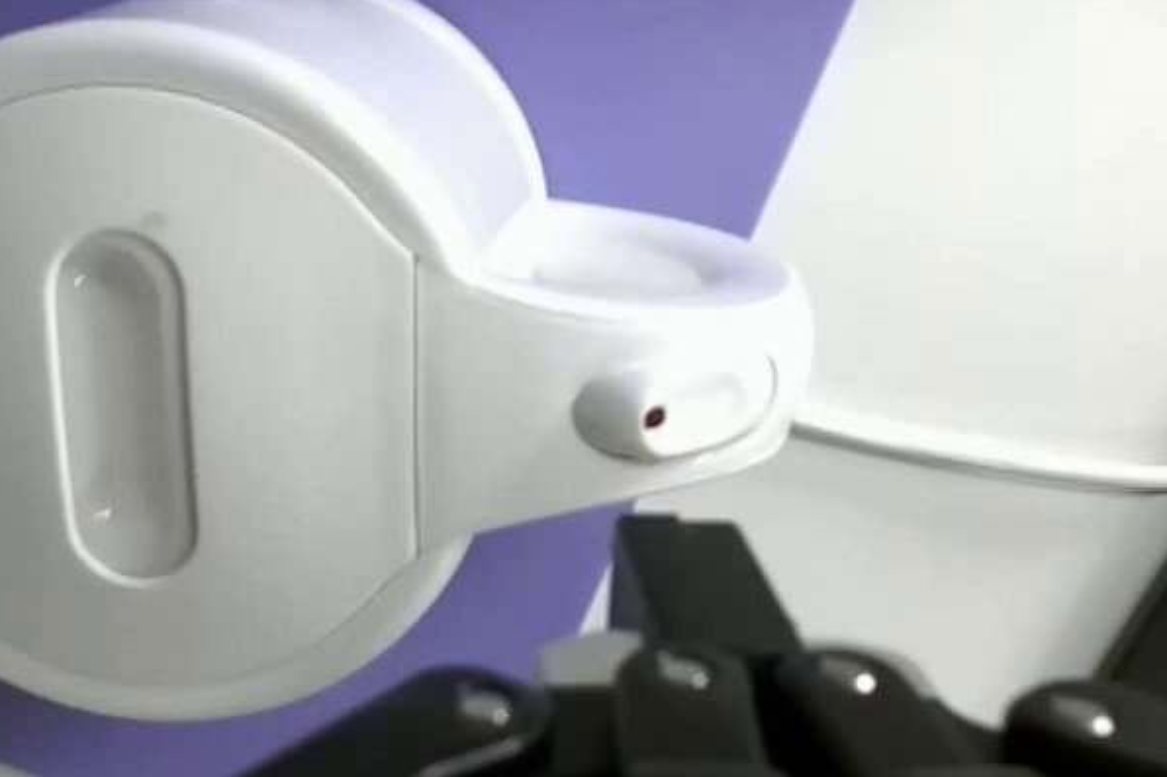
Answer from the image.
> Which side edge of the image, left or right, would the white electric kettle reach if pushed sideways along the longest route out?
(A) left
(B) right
B
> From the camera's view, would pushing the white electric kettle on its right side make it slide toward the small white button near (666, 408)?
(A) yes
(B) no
B
